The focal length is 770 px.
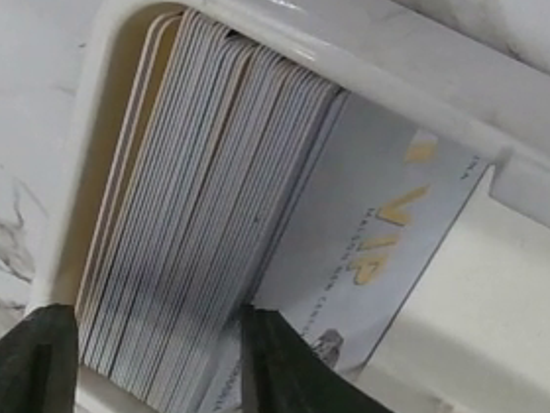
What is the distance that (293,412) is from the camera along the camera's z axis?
91mm

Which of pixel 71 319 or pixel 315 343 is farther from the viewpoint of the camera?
pixel 315 343

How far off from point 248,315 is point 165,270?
1.8 centimetres

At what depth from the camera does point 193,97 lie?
5.04 inches

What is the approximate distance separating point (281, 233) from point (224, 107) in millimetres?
26

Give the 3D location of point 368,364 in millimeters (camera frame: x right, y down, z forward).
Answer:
(24, 41, 204)

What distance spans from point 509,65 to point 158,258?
0.254ft

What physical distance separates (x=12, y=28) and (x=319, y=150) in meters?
0.12

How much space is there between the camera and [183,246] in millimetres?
141

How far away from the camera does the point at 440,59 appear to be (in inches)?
5.39

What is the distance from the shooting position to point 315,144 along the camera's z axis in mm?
129

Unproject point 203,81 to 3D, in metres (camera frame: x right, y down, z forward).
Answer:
(-0.012, -0.020, 0.126)

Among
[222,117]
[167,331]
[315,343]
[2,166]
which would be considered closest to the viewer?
[222,117]

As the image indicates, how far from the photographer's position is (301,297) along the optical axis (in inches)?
6.18

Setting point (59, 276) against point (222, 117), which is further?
point (59, 276)

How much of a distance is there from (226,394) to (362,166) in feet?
0.20

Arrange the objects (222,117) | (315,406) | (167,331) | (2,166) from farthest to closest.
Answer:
1. (2,166)
2. (167,331)
3. (222,117)
4. (315,406)

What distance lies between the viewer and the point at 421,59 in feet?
0.43

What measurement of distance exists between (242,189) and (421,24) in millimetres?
52

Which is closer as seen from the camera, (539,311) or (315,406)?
(315,406)

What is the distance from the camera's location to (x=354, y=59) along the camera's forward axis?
115mm

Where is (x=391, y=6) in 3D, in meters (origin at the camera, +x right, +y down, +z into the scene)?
(0.023, -0.040, 0.160)

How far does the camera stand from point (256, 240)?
0.452 feet
